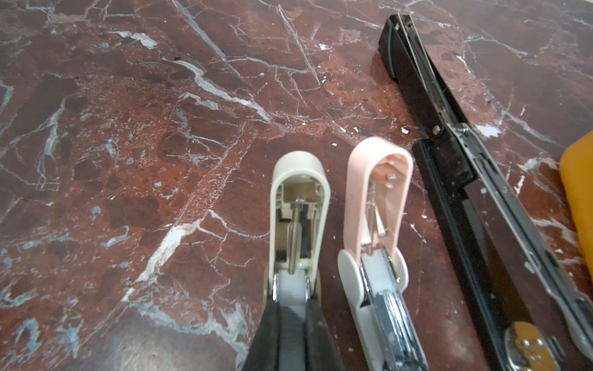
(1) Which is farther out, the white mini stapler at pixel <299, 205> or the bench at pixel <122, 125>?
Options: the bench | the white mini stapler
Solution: the bench
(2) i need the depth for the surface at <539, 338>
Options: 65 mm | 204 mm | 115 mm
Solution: 115 mm
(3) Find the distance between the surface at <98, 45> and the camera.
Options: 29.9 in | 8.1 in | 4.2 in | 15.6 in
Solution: 8.1 in
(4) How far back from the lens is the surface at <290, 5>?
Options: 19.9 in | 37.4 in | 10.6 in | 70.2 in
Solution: 10.6 in
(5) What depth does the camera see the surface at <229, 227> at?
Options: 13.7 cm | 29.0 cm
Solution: 13.7 cm
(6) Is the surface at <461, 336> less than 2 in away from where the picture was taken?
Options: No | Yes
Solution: No
